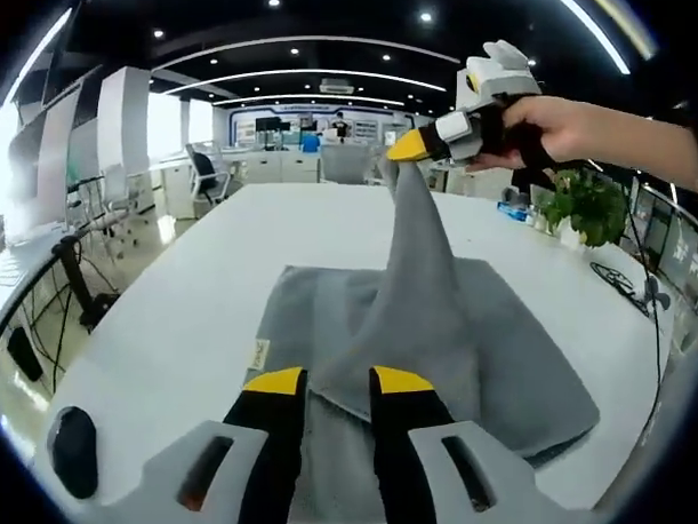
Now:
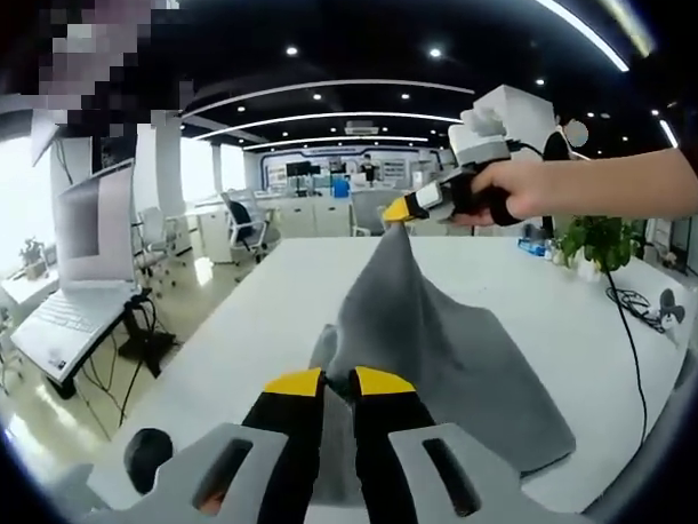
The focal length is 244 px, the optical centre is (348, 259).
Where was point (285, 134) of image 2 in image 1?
[256, 89]
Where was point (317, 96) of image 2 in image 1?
[294, 51]
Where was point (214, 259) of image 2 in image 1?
[176, 215]
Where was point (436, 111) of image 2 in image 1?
[416, 76]
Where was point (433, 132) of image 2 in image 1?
[410, 96]
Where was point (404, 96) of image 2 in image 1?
[385, 58]
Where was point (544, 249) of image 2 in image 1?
[525, 214]
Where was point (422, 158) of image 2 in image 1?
[396, 121]
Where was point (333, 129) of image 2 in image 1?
[307, 86]
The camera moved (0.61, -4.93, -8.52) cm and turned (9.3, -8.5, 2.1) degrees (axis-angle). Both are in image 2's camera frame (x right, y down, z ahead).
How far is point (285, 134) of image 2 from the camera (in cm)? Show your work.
In image 1: (256, 89)
Lens distortion: too large to triangulate
Depth by eye ≈ 536.5 cm
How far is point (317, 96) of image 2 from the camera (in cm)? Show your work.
In image 1: (294, 51)
Lens distortion: too large to triangulate
Depth by eye ≈ 391.6 cm
